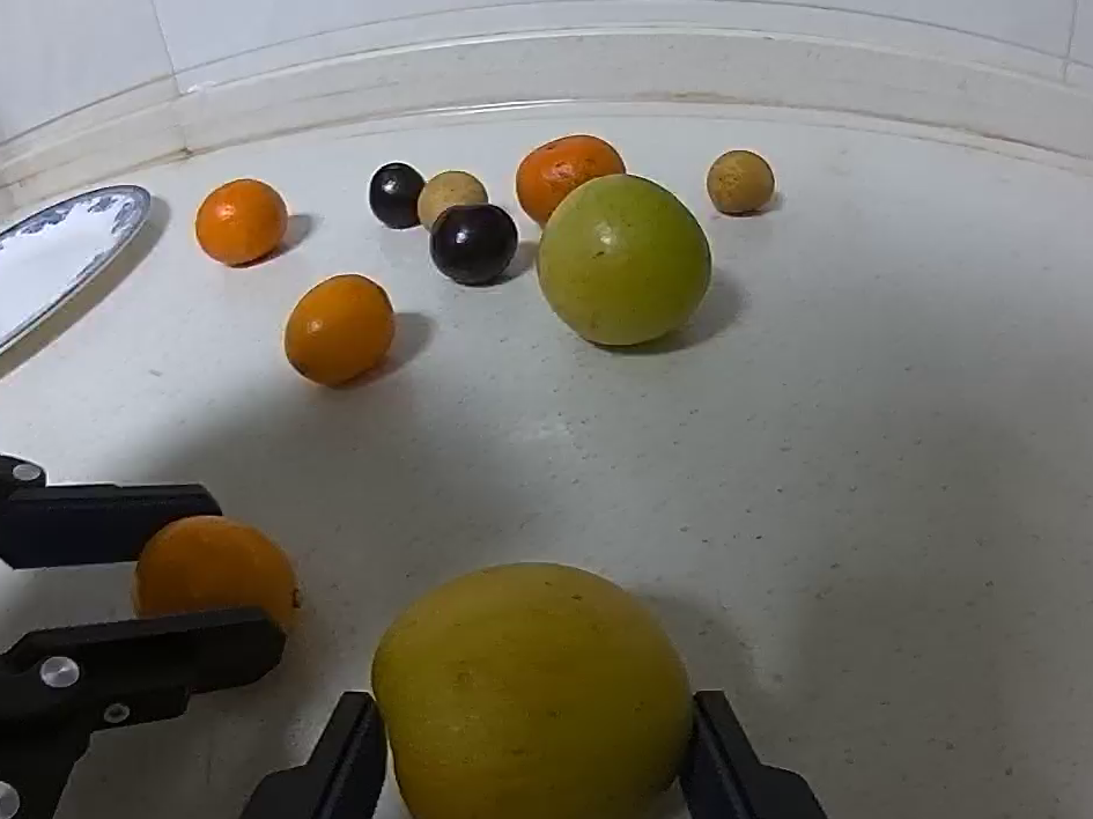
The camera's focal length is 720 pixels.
If a person has spotted the large yellow fruit at (530, 693), is looking rightward in the picture the right advice for finding the orange at (337, 333)?
no
To swap the orange at (337, 333) and the large yellow fruit at (530, 693), which way should someone at the camera slide the large yellow fruit at (530, 693), right or left?
left
Moving the large yellow fruit at (530, 693) and the green apple at (626, 260) only sideways so that one eclipses the other as seen from the camera, which does the eclipsing, the large yellow fruit at (530, 693) or the green apple at (626, 260)?
the large yellow fruit
